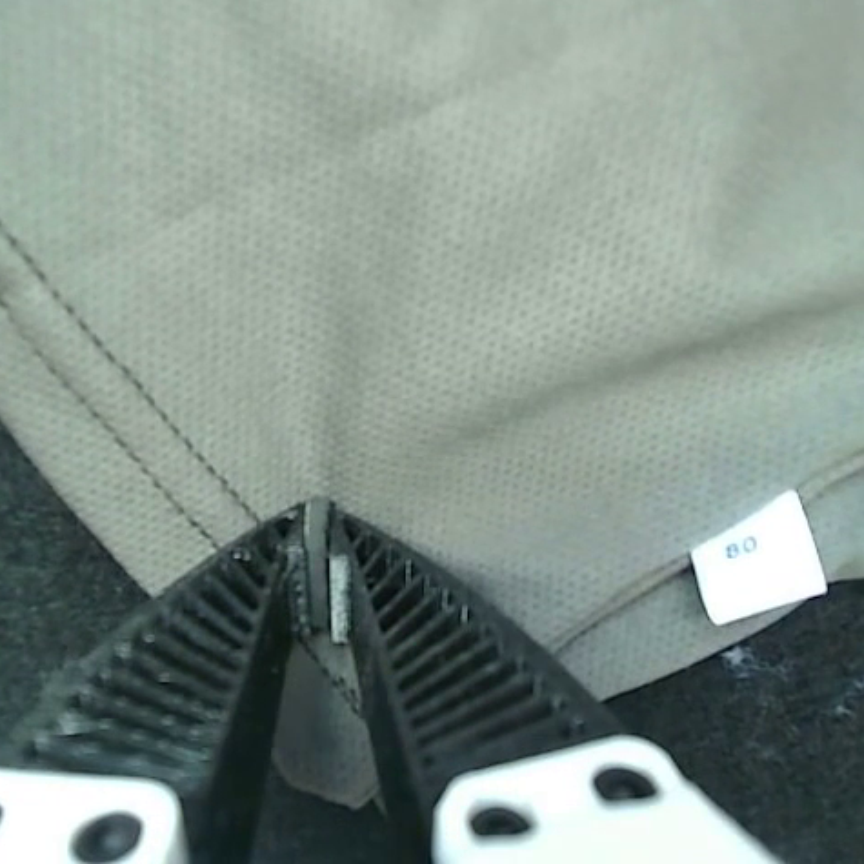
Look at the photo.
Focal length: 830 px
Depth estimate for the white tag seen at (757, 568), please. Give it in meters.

0.152 meters

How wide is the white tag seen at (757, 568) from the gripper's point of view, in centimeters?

2.2 centimeters

